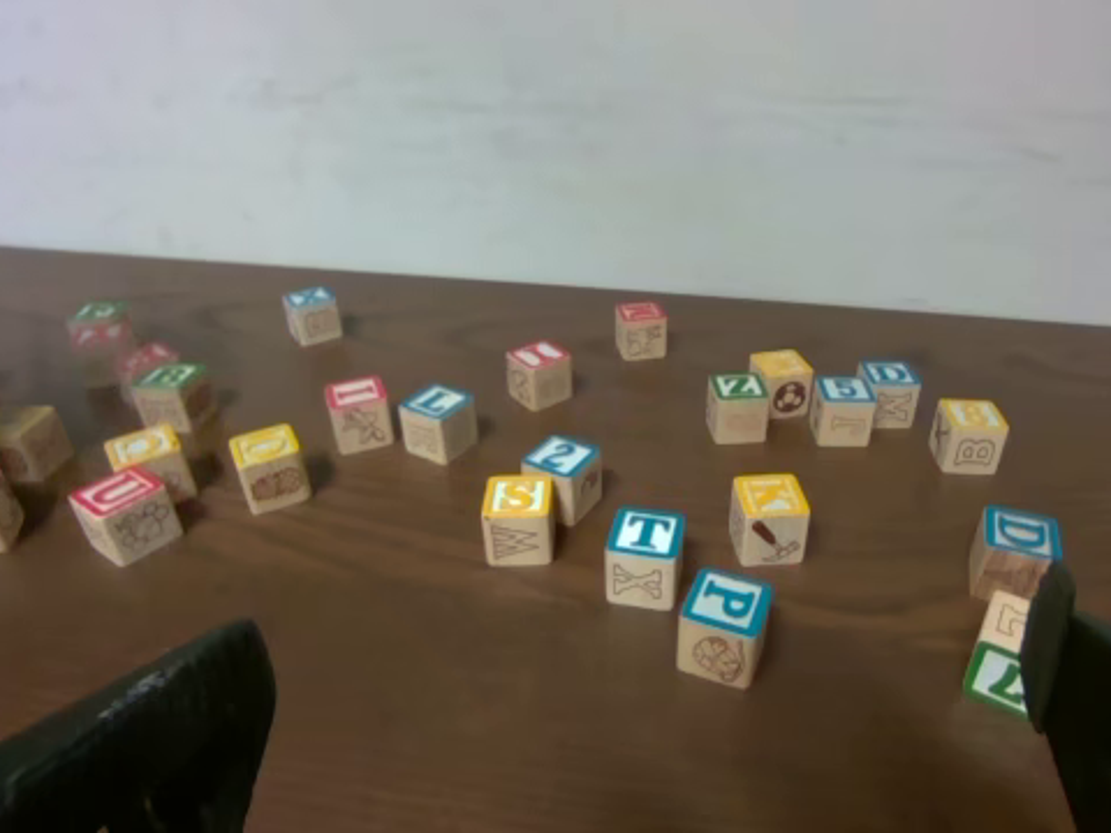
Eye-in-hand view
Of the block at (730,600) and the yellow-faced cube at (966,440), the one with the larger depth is the yellow-faced cube.
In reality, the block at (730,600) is 0.030m wide.
